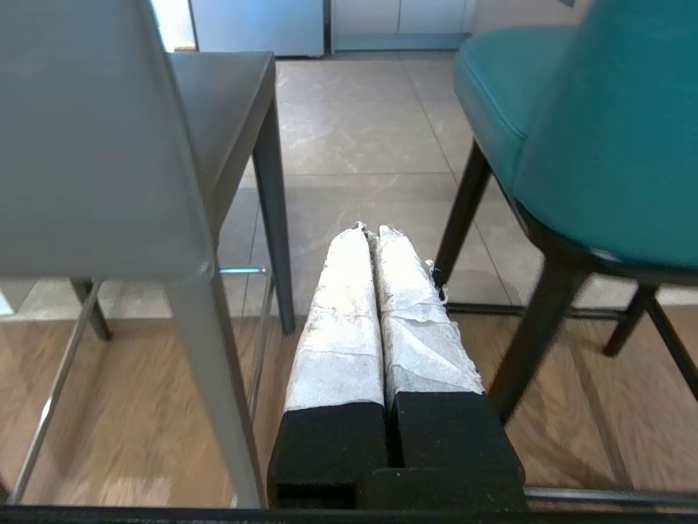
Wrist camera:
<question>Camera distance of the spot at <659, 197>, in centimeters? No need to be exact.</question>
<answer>Approx. 31 cm</answer>
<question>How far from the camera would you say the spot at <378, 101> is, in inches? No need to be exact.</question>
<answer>Approx. 75 in</answer>
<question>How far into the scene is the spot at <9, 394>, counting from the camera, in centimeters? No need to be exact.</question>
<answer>Approx. 85 cm</answer>
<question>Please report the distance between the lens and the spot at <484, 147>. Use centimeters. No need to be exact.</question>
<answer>Approx. 46 cm</answer>
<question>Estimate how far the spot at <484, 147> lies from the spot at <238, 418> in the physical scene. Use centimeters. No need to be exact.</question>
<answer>Approx. 36 cm</answer>
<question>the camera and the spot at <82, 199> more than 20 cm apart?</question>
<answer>Yes</answer>
